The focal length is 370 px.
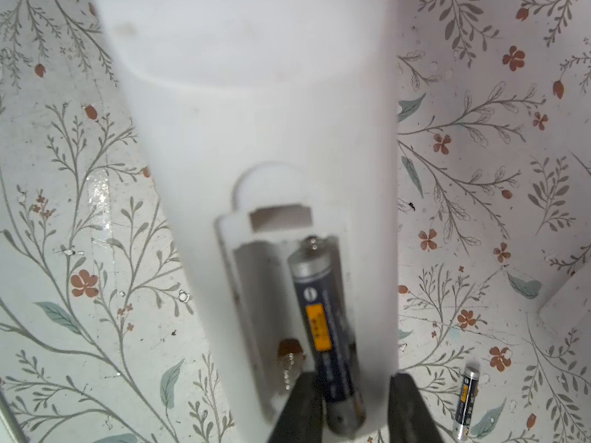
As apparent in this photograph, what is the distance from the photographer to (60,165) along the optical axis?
0.247m

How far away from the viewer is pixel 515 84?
0.234m

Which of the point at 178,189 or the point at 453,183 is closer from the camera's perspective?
the point at 178,189

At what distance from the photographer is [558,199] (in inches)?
9.40

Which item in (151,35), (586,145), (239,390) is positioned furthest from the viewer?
(586,145)

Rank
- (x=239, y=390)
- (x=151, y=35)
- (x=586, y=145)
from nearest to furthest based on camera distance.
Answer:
(x=151, y=35) → (x=239, y=390) → (x=586, y=145)

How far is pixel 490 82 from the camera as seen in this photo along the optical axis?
9.23 inches

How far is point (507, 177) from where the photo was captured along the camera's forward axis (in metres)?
0.239

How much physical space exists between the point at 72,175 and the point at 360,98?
0.769 feet

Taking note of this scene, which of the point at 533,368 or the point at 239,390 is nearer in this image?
the point at 239,390

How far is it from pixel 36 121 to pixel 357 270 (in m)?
0.245

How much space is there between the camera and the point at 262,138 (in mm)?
65

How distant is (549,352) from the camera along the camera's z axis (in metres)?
0.246

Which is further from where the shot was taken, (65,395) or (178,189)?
(65,395)

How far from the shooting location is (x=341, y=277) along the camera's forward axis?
0.267ft

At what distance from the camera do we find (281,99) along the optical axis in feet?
0.202

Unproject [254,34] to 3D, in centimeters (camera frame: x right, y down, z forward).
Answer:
(-0.6, -2.8, 5.7)

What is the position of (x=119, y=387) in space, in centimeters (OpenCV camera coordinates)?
(-10.3, 9.2, 25.5)

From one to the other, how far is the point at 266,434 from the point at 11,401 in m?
0.225

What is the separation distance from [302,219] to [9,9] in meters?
0.267

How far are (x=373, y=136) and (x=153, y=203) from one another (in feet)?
0.680

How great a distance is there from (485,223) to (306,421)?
8.28 inches

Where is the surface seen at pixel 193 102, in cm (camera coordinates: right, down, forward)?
(-1.6, -1.9, 6.3)
